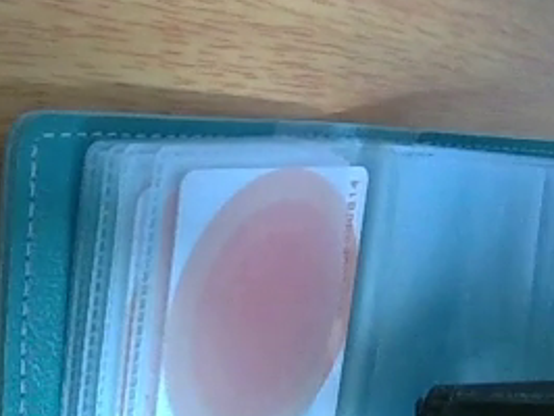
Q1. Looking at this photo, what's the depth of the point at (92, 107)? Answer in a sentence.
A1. From the lens, the point at (92, 107) is about 12.7 cm away.

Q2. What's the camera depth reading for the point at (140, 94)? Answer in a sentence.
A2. Along the camera's viewing axis, the point at (140, 94) is 13.4 cm out.

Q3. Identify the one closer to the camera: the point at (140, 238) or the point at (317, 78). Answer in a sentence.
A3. Looking at the point at (140, 238) and the point at (317, 78), the camera sits closer to the point at (140, 238).

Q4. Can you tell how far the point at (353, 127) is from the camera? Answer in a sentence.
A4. The point at (353, 127) lies at roughly 17.5 cm from the camera.

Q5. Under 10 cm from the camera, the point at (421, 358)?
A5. No

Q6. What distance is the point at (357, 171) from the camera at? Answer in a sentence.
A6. The camera sees the point at (357, 171) at a depth of 16.0 cm.

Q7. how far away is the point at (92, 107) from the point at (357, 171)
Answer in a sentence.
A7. The distance of the point at (357, 171) from the point at (92, 107) is about 5.6 cm.

